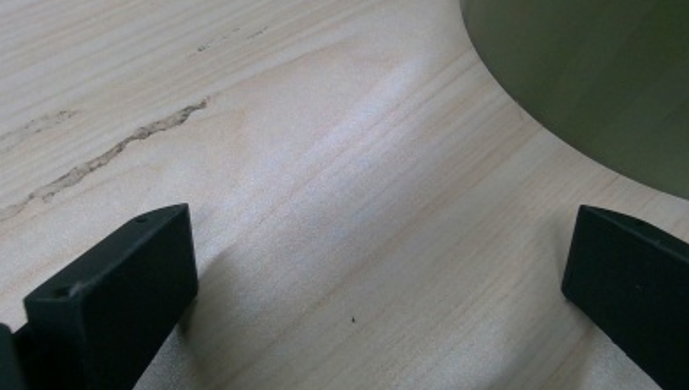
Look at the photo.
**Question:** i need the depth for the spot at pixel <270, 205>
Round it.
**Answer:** About 11 cm.

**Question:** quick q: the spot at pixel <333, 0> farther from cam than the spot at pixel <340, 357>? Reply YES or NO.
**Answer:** YES.

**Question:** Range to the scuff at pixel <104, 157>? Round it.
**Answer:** About 11 cm.

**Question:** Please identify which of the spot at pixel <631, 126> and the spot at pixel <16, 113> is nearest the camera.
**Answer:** The spot at pixel <631, 126>.

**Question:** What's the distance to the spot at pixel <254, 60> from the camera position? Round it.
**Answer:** About 13 cm.

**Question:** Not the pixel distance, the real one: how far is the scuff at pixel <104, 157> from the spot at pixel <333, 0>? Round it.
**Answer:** About 10 cm.

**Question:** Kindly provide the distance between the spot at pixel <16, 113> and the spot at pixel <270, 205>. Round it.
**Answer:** About 9 cm.

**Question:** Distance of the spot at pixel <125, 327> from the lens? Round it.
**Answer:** About 6 cm.

